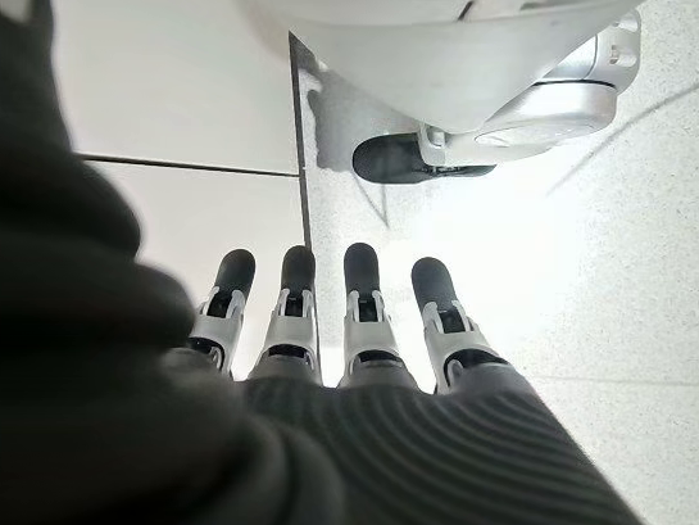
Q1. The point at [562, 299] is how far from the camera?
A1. 52 cm

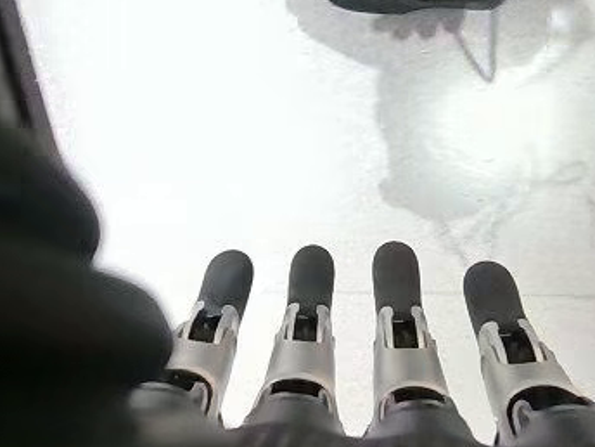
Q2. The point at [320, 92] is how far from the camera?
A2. 53 cm

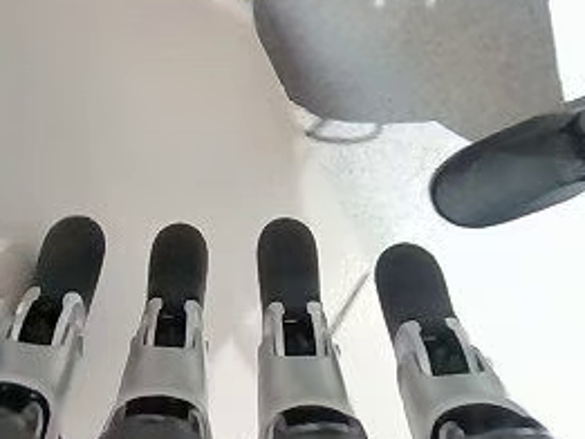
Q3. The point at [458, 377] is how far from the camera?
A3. 11 cm

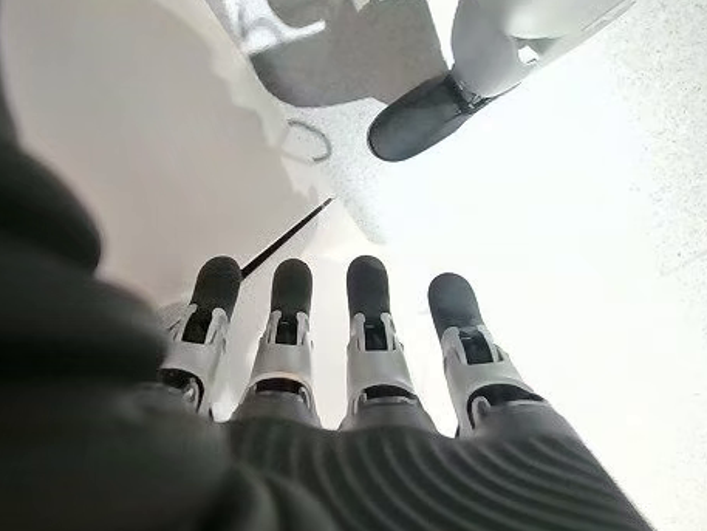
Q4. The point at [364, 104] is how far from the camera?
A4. 55 cm

